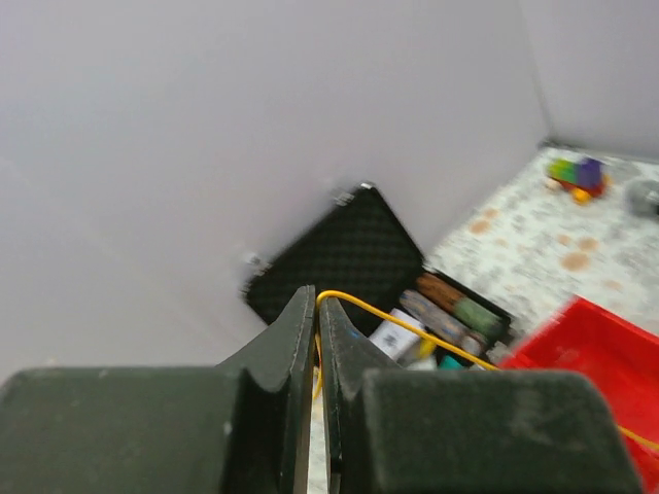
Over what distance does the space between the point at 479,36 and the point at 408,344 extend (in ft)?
1.868

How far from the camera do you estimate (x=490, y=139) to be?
82.9cm

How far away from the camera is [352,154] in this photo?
70.7 centimetres

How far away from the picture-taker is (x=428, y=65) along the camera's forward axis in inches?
27.86

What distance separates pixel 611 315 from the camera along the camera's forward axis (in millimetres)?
488

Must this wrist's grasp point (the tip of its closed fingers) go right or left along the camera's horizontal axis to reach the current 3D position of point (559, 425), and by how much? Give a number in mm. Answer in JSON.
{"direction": "right", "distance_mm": 20}

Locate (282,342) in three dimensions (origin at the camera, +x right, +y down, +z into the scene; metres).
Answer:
(-0.009, 0.021, 0.093)

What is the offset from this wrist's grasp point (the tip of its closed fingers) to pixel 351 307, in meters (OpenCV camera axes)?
(0.057, 0.086, 0.599)

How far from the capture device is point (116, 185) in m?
0.563

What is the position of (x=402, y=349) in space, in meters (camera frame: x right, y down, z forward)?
(0.136, 0.167, 0.682)

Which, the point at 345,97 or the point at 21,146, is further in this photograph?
the point at 345,97

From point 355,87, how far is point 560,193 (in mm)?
443

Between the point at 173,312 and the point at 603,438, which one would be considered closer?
the point at 603,438

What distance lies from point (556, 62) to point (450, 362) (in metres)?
0.605

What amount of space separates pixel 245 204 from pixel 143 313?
23.9 cm

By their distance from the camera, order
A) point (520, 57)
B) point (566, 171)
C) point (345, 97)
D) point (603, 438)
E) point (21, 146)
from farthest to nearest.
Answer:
point (520, 57), point (566, 171), point (345, 97), point (21, 146), point (603, 438)

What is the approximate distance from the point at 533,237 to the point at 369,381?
2.609ft

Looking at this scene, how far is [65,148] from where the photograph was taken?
0.520 metres

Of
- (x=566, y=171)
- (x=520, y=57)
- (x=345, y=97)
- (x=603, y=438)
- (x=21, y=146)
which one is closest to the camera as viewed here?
(x=603, y=438)

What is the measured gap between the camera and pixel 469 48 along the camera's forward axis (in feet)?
2.397

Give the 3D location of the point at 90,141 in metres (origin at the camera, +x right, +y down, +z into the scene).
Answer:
(-0.306, -0.145, 0.530)

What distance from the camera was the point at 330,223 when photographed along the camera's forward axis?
0.697 m

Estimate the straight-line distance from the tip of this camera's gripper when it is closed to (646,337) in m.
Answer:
0.485

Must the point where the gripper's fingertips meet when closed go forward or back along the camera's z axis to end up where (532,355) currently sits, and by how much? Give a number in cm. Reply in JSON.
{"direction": "forward", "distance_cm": 37.6}

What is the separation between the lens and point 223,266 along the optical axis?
0.676m

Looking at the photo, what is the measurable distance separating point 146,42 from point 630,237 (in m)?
0.765

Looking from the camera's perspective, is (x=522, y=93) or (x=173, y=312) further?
(x=522, y=93)
